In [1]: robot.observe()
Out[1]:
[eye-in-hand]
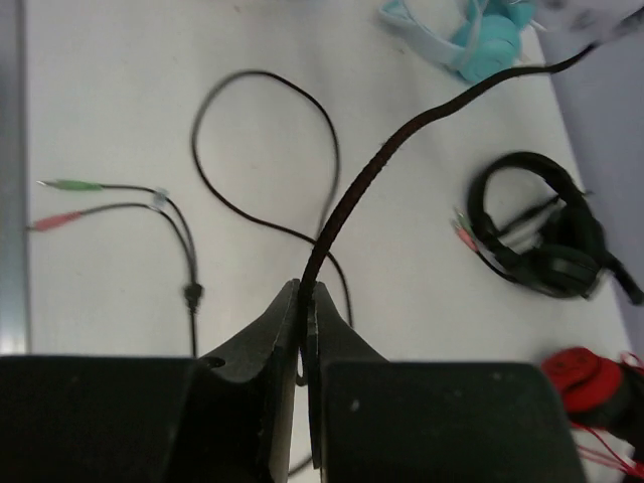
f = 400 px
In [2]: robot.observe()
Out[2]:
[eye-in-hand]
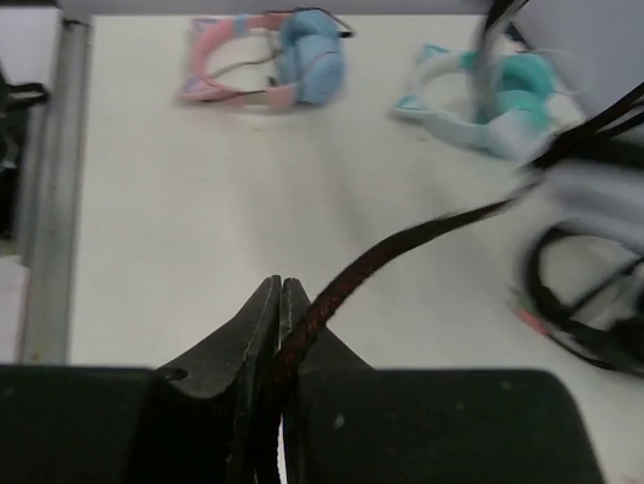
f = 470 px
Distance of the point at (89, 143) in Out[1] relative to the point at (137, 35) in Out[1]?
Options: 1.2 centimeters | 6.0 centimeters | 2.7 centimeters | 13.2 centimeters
13.2 centimeters

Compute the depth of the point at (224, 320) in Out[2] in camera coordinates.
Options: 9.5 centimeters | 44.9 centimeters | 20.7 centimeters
44.9 centimeters

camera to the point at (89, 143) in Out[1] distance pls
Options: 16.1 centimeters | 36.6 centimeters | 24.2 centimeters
36.6 centimeters

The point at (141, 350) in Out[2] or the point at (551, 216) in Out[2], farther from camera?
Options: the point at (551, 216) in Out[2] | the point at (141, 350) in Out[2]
the point at (551, 216) in Out[2]

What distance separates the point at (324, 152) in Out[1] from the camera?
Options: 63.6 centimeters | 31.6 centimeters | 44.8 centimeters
44.8 centimeters

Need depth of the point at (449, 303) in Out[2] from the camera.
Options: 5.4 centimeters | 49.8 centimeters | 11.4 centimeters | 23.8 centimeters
49.8 centimeters

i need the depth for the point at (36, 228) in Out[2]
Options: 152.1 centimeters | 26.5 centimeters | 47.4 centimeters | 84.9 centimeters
47.4 centimeters

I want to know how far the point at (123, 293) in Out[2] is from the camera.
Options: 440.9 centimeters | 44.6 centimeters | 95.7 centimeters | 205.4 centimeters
44.6 centimeters

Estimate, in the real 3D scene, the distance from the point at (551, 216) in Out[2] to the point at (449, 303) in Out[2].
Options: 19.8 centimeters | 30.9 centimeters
19.8 centimeters

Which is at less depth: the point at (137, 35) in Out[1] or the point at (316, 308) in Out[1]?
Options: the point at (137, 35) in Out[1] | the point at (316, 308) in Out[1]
the point at (316, 308) in Out[1]

